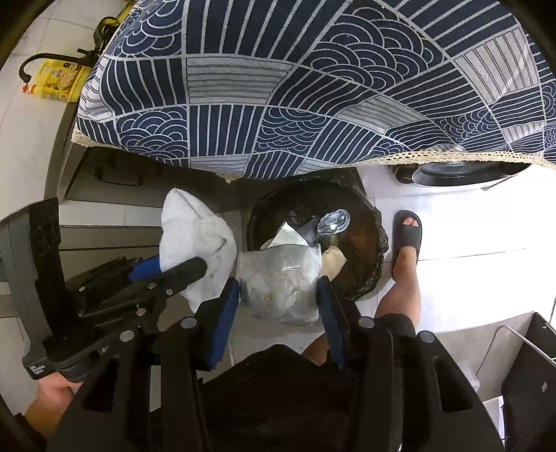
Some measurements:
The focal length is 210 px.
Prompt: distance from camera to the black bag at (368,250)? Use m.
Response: roughly 0.35 m

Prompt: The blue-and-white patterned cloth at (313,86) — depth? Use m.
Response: roughly 0.14 m

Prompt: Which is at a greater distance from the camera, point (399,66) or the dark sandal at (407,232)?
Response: the dark sandal at (407,232)

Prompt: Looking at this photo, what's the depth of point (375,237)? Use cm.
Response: roughly 33 cm

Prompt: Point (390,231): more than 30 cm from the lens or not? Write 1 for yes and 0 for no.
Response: 1

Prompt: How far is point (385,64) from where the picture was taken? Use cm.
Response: roughly 9 cm

